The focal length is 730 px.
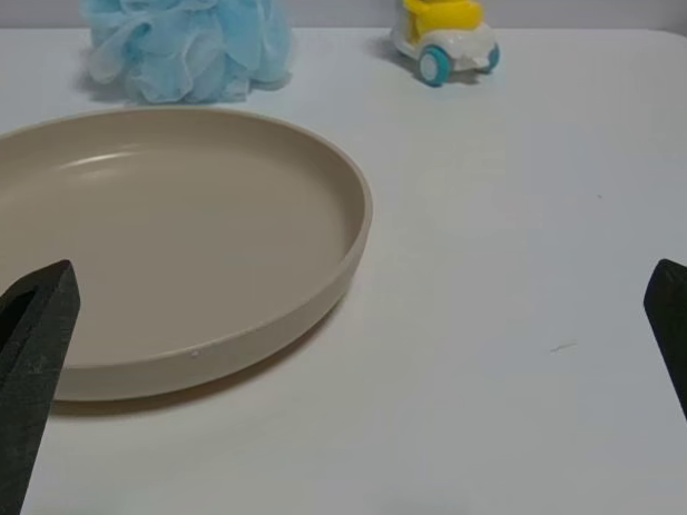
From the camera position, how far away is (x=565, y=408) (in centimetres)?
26.8

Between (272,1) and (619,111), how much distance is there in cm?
24.2

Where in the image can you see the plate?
(292, 278)

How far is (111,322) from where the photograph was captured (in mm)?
292

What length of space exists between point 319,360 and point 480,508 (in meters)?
0.087

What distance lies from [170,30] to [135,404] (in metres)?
0.274

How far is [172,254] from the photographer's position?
33.4cm

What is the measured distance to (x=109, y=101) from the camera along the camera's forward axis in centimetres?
49.8

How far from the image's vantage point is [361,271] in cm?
33.6

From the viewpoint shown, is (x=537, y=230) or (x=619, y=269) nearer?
(x=619, y=269)

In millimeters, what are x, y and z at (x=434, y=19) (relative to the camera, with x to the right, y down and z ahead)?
(62, -163, 522)

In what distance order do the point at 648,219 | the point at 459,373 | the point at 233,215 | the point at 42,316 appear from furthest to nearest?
the point at 648,219, the point at 233,215, the point at 459,373, the point at 42,316

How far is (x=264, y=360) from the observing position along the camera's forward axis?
0.927 feet

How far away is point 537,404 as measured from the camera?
0.885 ft

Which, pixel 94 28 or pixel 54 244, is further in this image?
pixel 94 28

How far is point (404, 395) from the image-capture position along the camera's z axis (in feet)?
0.885

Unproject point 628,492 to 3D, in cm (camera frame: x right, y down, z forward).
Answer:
(9.3, 7.7, 23.7)

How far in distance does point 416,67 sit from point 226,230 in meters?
0.272
